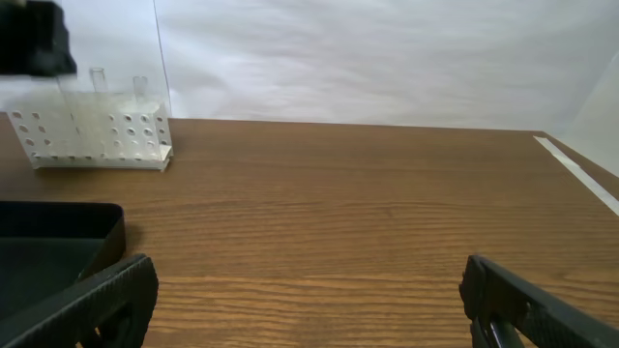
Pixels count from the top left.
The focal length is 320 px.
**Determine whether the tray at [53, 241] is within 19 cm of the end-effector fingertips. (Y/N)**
N

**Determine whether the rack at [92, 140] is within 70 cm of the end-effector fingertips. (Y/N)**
Y

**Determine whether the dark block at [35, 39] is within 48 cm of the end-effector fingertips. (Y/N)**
Y

